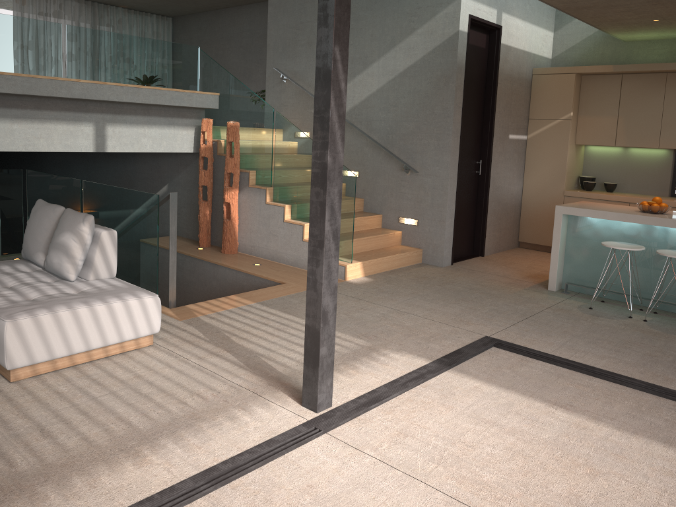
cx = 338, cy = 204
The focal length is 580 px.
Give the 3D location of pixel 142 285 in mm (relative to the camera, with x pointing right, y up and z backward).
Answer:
(-1668, -690, -4971)

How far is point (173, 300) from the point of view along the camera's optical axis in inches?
200

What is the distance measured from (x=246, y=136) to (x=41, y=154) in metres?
6.05

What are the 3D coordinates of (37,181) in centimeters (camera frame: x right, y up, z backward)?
(-325, 25, -631)

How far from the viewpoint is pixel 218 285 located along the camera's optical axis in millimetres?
6732

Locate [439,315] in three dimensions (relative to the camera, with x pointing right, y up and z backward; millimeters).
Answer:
(889, -971, -5086)

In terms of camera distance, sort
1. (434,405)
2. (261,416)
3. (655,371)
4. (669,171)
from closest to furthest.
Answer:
(261,416) → (434,405) → (655,371) → (669,171)

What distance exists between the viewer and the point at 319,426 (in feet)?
10.1

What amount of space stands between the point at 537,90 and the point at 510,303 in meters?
3.80

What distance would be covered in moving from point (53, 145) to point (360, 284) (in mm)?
3598

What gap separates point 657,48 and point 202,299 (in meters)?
6.68

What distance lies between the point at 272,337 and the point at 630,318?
3255 millimetres

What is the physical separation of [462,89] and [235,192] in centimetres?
298

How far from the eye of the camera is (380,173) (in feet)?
24.7

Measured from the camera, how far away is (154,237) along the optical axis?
4789 millimetres

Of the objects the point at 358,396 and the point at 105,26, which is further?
the point at 105,26

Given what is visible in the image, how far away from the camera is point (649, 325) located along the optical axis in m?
5.08

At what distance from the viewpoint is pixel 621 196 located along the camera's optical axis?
751cm

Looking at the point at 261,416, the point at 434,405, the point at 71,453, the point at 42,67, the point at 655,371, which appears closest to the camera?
the point at 71,453

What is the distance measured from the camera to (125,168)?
909cm

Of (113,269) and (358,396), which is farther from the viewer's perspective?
(113,269)

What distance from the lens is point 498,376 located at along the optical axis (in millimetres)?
3890

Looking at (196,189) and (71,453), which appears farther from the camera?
(196,189)
